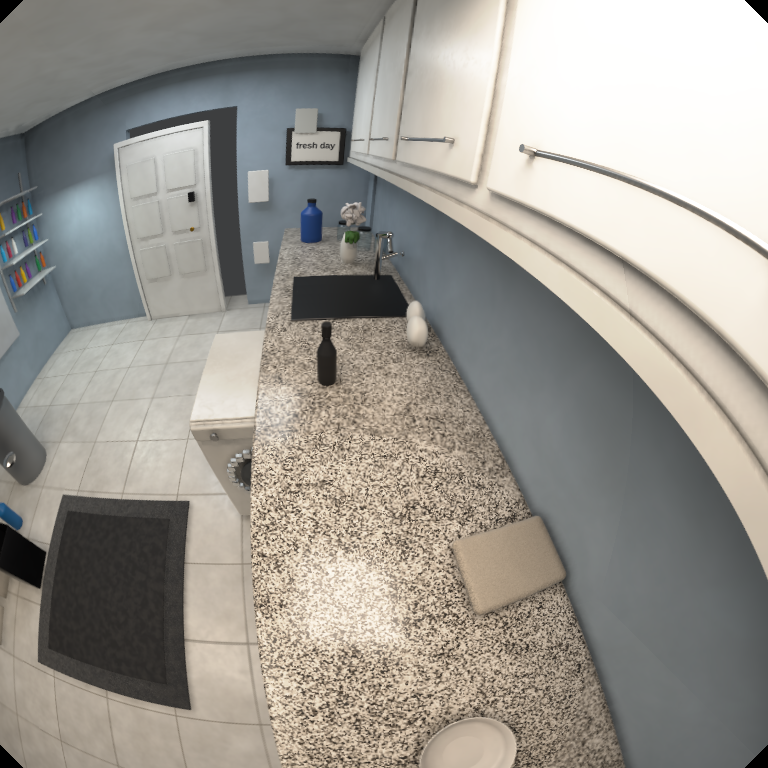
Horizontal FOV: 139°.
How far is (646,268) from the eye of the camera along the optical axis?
0.25 m

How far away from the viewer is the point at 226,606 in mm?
1207

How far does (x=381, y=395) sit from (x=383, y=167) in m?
1.13

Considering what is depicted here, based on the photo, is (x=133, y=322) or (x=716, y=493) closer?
(x=716, y=493)

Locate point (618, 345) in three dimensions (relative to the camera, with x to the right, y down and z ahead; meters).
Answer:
(0.286, -0.047, 0.312)

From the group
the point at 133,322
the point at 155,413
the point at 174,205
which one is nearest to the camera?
the point at 155,413

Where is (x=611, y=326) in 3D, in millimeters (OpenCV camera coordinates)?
(282, -71, 320)

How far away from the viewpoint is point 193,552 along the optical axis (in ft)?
4.53

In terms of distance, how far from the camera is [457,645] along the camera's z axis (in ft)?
1.84

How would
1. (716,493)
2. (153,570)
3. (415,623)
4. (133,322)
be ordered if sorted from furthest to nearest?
(133,322) → (153,570) → (415,623) → (716,493)

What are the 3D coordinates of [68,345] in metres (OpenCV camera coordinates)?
(-3.850, -0.470, 2.484)

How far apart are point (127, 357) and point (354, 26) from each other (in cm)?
345.9

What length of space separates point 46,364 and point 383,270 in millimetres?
4006

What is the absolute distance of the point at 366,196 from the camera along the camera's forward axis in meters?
2.80

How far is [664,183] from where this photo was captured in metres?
0.20

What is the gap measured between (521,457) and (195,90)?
364.6 cm

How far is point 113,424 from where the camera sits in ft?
6.18

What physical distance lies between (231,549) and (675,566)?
6.138ft

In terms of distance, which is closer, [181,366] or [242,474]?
[242,474]

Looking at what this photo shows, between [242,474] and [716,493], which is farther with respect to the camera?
[242,474]

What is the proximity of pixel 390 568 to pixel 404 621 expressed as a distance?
14.5 centimetres

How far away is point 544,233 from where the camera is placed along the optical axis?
0.43 metres

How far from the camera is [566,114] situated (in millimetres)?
289
